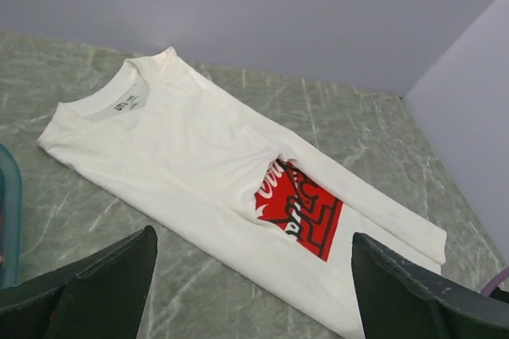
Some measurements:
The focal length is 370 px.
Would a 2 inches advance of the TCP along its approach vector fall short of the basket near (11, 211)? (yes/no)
Yes
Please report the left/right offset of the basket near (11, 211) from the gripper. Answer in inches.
8.8 inches left
